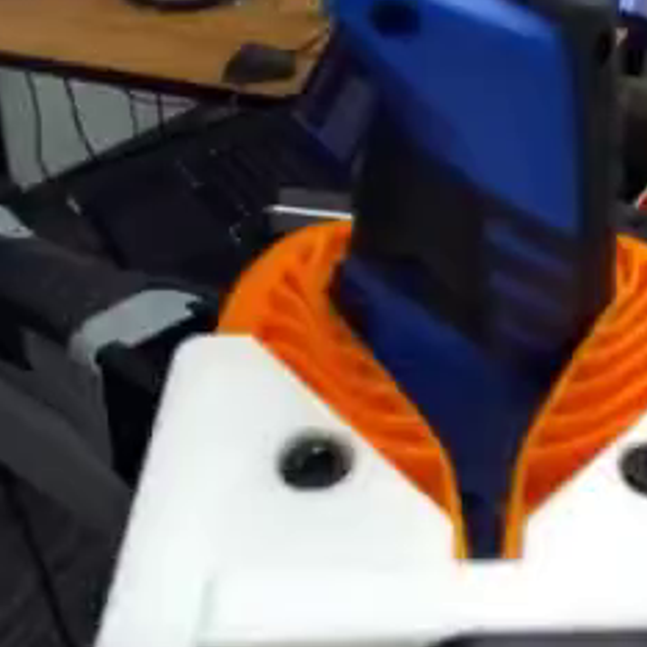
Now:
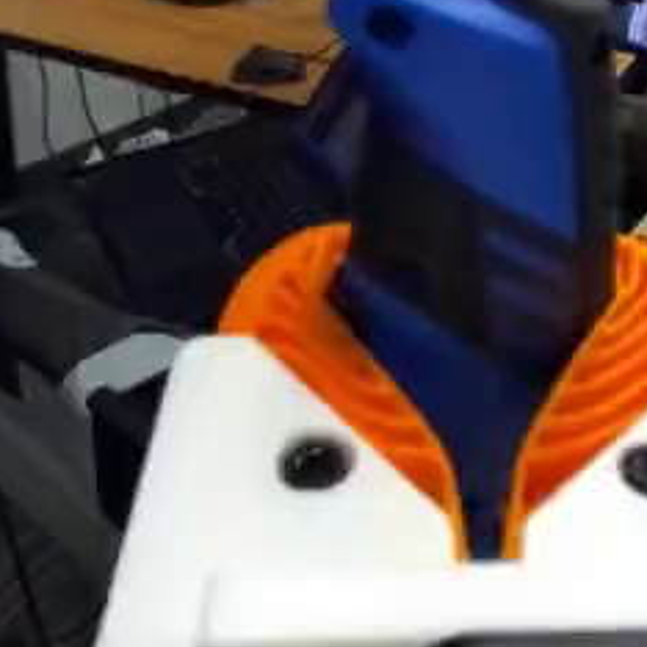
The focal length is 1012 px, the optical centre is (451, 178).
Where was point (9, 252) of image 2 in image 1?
[6, 226]
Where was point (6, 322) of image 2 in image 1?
[8, 287]
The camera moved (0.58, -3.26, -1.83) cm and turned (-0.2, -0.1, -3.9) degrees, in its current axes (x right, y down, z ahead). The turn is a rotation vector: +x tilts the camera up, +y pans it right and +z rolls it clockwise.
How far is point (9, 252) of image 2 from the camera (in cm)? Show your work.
In image 1: (6, 226)
Lens distortion: small
Without the rotation = (6, 226) rotated by (0.2, 0.1, 3.9) degrees = (6, 192)
Parallax in y = 192 - 252 = -60 px
Pixels from centre = 192 - 178 = 14 px
Depth = (focal length * move down - pixels from centre * move ahead) / parallax = (1012 * (-3.26) - 14 * (-1.83)) / (-60) = (-3299.12 - (-25.62)) / (-60) = -3273.5 / (-60) = 54.6 cm
